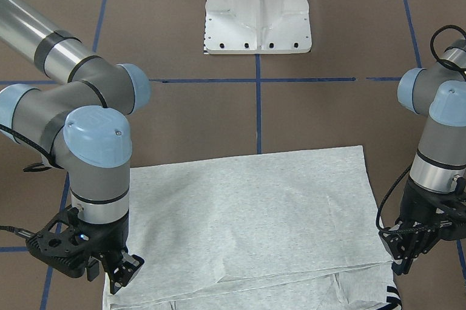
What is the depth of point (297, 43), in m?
1.032
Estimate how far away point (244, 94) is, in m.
0.978
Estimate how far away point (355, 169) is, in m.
0.893
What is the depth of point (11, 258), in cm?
79.9
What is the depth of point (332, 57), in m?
1.042
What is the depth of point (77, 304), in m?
0.769
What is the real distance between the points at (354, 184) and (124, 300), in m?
0.498
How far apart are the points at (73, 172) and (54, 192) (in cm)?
38.8
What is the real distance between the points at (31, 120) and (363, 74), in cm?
72.8
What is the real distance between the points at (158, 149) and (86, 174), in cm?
39.3
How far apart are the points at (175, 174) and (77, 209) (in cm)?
31.7
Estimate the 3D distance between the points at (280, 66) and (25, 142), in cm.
62.0
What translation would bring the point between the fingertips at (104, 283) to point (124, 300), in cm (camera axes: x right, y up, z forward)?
2.3, -3.7, 3.2
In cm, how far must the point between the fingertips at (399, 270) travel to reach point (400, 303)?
7.5
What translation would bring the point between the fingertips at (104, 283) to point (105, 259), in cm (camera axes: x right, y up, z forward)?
3.6, 5.5, -7.7
